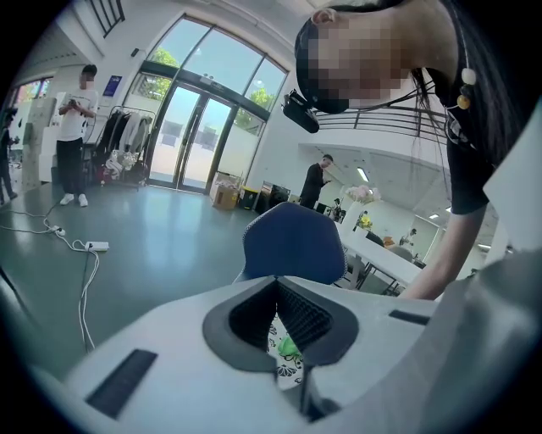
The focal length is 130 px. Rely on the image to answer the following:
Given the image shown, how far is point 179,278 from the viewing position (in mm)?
788

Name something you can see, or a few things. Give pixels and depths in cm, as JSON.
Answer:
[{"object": "backrest", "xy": [291, 241], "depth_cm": 51.5}]

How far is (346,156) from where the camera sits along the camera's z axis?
11.433ft

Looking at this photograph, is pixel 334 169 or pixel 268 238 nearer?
pixel 268 238

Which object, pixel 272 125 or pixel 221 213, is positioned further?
pixel 272 125

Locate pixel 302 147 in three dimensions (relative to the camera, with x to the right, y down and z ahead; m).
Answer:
(0.925, -2.145, 3.666)

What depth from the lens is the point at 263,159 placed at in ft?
10.456

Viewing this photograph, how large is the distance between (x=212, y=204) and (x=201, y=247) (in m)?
1.460

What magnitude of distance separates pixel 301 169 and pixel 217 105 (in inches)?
117.19

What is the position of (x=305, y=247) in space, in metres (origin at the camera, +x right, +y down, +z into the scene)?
(0.132, 0.130, 0.507)

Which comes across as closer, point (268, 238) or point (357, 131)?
point (268, 238)

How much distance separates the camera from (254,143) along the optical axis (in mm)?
3097

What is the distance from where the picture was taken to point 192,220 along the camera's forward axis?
1.637m

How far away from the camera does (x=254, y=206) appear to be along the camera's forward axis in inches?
125.37

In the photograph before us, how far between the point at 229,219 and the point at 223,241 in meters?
0.748

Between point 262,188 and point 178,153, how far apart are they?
2.095 m

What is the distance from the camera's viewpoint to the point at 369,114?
6.924ft

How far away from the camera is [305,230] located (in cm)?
52.0
